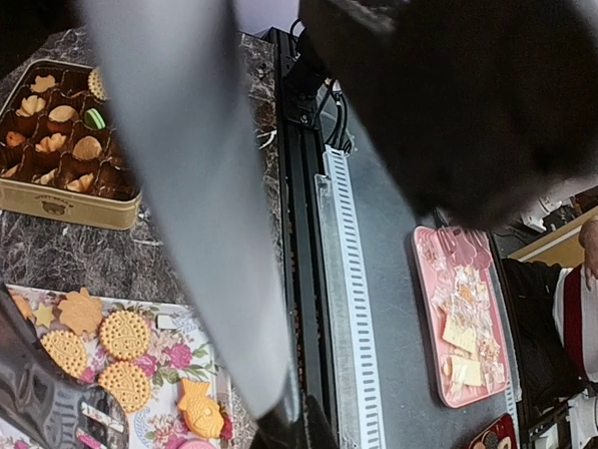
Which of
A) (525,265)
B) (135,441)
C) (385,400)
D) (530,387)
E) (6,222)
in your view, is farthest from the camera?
(525,265)

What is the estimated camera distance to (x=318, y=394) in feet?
1.173

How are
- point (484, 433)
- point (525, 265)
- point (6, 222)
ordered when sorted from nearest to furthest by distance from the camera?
point (6, 222) < point (484, 433) < point (525, 265)

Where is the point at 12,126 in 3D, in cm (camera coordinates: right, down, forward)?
(-30.9, -10.7, 27.1)

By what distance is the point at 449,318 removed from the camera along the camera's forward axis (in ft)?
1.665

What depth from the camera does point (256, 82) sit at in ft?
1.831

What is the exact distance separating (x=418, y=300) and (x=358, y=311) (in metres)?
0.128

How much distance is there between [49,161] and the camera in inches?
10.99

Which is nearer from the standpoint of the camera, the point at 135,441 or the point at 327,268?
the point at 135,441

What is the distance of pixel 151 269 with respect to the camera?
332 mm

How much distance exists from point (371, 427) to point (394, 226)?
12.54 inches

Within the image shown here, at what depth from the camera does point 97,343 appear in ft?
0.877

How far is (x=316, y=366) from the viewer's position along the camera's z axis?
37.4cm

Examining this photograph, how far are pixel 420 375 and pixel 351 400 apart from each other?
0.132 meters

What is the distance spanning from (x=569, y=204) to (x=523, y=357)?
480.9 centimetres

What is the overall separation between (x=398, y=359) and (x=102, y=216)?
405 mm

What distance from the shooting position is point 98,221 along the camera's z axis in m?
0.308

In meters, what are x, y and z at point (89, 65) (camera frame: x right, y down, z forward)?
(-0.303, -0.233, 0.400)

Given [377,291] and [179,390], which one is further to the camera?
[377,291]

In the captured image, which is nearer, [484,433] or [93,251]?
[93,251]

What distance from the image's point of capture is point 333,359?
1.275 feet

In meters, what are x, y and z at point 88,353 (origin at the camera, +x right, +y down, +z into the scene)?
(-0.190, 0.118, 0.257)

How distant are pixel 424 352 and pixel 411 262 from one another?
0.148 m
